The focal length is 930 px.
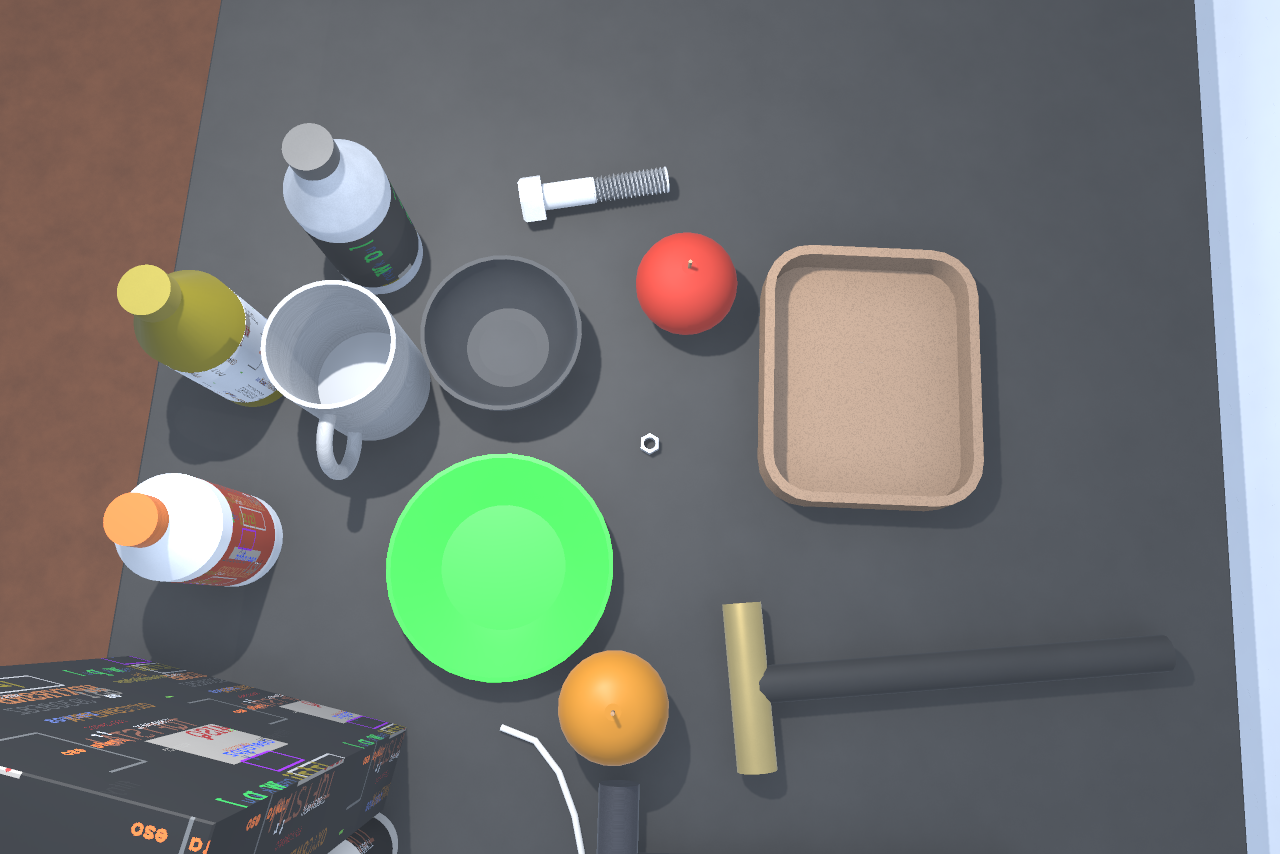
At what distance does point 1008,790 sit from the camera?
633mm

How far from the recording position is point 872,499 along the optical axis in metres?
0.642

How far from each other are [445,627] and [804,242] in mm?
386

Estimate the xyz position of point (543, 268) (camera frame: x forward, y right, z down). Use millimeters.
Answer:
(656, -68, -112)

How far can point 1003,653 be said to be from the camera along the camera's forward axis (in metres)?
0.629

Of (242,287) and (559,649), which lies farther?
(242,287)

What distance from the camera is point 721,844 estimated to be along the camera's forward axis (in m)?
0.623

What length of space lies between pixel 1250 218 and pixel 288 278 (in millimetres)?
743

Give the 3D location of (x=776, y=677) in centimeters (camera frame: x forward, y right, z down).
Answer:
(62.1, 9.1, 16.7)

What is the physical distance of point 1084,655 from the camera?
62.7 centimetres

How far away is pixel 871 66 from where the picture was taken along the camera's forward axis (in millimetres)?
740

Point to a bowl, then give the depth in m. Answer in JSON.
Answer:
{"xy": [501, 333], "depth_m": 0.687}

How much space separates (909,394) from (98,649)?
1.226m

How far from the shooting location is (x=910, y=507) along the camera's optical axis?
2.139ft

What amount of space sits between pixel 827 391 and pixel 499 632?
0.956ft

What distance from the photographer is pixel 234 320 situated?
573 mm

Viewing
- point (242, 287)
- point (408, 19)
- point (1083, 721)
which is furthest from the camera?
point (408, 19)

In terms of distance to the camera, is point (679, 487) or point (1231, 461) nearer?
point (679, 487)
